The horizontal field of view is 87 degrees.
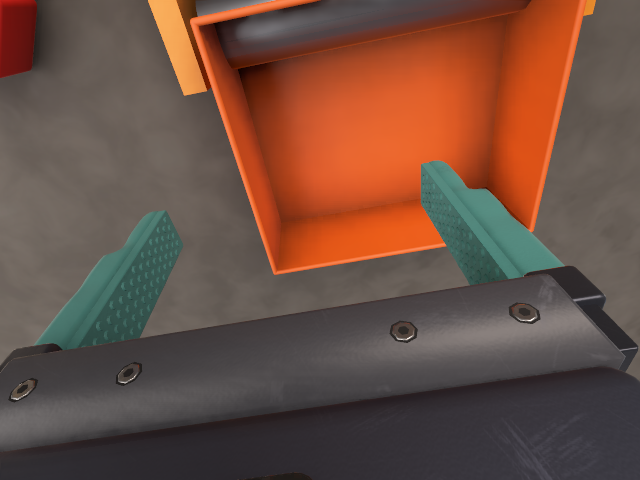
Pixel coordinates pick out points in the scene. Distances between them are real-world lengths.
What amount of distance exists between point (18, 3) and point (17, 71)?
4.6cm

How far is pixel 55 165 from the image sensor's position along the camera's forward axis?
307 mm

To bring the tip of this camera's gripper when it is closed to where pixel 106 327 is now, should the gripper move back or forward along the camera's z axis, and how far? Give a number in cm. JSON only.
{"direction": "back", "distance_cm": 5.1}

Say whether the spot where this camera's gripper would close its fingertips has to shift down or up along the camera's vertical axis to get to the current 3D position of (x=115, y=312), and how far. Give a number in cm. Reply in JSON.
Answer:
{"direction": "down", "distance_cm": 3.8}

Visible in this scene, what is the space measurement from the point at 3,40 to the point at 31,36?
0.093 feet

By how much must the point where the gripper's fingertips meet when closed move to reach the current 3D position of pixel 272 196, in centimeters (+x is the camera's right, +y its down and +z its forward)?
(-3.3, -2.5, 16.2)

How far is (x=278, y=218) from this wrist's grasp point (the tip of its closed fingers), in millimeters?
177

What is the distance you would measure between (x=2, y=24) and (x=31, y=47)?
0.116ft

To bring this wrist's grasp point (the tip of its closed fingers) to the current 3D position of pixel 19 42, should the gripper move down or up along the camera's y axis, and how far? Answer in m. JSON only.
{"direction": "up", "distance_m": 0.122}

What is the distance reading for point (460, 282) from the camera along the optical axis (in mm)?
415

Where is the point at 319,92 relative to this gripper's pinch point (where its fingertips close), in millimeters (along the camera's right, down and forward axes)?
(11, -102, 119)

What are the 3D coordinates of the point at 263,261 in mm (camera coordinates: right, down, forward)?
(-63, 24, 381)

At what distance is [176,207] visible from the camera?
0.34 m

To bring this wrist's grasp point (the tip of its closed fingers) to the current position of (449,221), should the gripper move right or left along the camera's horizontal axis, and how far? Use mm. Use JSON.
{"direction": "right", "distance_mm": 56}

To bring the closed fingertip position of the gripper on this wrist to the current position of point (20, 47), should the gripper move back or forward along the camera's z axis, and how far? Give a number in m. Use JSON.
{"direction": "forward", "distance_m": 0.087}

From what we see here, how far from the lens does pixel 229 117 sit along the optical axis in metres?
0.21

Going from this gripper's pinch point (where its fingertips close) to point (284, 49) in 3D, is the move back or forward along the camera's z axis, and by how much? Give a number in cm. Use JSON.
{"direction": "forward", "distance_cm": 7.5}

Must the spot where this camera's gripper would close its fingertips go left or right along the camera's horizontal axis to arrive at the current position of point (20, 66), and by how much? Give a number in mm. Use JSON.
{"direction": "left", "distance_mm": 206}

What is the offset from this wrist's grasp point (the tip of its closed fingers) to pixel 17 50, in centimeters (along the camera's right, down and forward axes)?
(-20.0, -11.7, 8.6)

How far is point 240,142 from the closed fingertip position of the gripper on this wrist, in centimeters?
10.0
